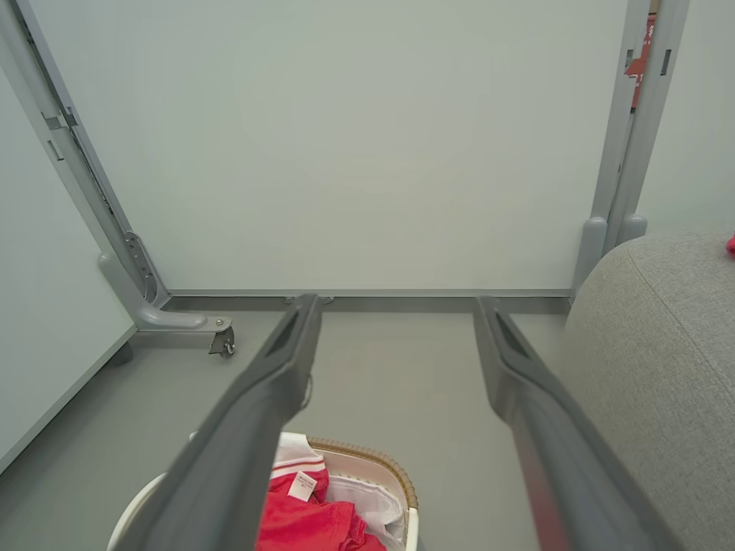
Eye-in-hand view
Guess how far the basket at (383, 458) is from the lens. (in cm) 42.9 centimetres
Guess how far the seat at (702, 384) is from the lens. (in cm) 26.7 centimetres
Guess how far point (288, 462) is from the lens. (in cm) 46.9 centimetres
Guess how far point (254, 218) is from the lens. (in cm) 80.1 centimetres
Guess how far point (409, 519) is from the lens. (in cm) 36.8 centimetres
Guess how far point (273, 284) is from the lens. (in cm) 88.8 centimetres
